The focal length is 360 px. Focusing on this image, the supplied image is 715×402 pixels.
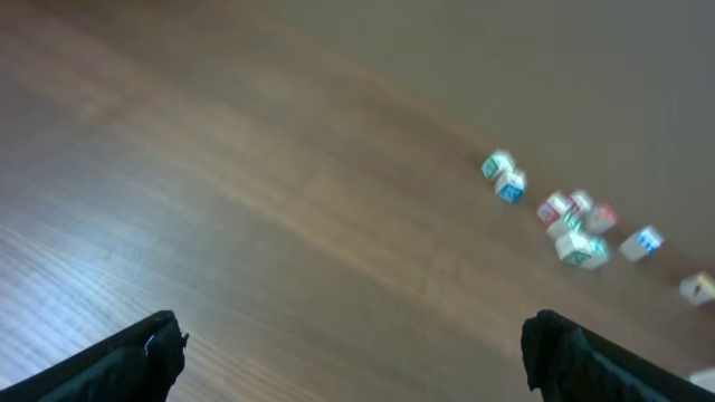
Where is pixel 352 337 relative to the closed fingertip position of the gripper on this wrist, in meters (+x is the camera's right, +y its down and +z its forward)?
(-0.005, 0.082, 0.212)

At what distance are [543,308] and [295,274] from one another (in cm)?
29.3

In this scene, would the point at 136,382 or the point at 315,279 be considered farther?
the point at 315,279

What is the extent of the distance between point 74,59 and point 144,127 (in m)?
0.12

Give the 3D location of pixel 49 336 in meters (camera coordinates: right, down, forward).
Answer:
(-0.198, 0.086, 0.230)

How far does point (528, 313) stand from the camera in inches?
15.93

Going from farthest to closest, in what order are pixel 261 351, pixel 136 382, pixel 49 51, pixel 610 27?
pixel 610 27, pixel 49 51, pixel 261 351, pixel 136 382

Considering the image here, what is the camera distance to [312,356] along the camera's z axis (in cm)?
28.5

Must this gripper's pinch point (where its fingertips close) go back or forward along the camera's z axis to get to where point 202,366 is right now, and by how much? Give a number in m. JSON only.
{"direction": "forward", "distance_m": 0.157}

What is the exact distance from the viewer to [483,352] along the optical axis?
35.0 centimetres

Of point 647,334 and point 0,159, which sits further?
point 647,334

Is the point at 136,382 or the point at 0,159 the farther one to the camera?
the point at 0,159

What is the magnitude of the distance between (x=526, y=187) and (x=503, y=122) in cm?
11.8

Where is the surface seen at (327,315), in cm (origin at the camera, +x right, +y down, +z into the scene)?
(-2.7, 9.8, 31.2)

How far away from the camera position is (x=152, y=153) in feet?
1.14

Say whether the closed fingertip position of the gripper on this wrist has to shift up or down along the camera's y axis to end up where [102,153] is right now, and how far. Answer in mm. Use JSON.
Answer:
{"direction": "up", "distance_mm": 78}

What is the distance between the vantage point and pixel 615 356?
0.07m

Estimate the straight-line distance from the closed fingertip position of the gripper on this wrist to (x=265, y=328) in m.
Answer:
0.21

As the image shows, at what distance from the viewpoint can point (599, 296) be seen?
47.3cm

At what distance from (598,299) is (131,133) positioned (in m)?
0.58

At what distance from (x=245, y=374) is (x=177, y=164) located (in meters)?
0.21

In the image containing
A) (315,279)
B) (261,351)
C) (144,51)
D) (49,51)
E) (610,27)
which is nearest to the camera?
(261,351)

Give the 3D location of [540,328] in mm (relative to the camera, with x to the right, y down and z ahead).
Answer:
(47, 33, 94)

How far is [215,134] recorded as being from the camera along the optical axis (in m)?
0.39

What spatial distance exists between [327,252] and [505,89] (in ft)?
1.36

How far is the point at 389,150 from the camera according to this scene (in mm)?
497

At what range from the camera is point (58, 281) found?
25.1cm
